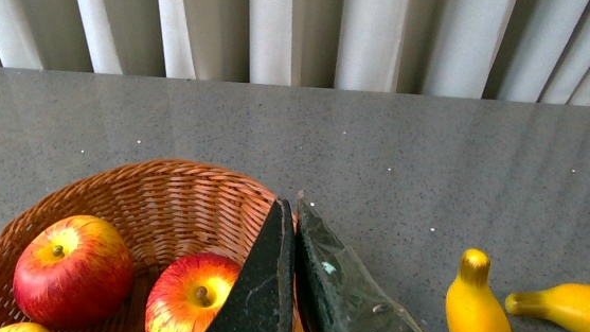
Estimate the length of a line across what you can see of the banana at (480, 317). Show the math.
Real size ≈ 3.7 cm
Edges: (449, 331), (502, 309)
Size in pixels = √((502 - 449)² + (331 - 309)²) = 57 px
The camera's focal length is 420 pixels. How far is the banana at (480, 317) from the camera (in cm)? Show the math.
Depth = focal length · real size / size in pixels = 420 · 3.7 / 57 = 27.3 cm
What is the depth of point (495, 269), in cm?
36.9
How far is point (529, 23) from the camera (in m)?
0.566
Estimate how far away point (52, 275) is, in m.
0.263
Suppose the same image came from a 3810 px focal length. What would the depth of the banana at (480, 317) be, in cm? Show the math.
Depth = focal length · real size / size in pixels = 3810 · 3.7 / 57 = 247.3 cm
